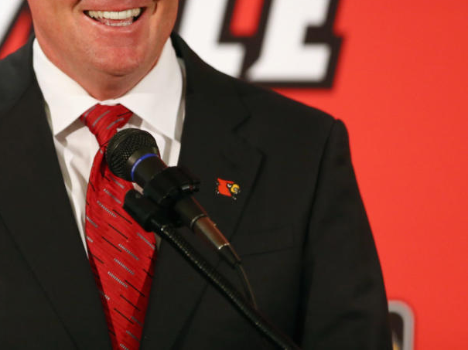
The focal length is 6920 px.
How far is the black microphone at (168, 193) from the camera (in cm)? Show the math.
Opposite edges: (105, 154), (241, 262)
Real size parallel to the image plane ≈ 15.4 cm
Apparent size = sqrt((241 - 105)^2 + (262 - 154)^2) = 174 px
Distance from the camera = focal length * real size / apparent size = 6920 * 15.4 / 174 = 612.5 cm
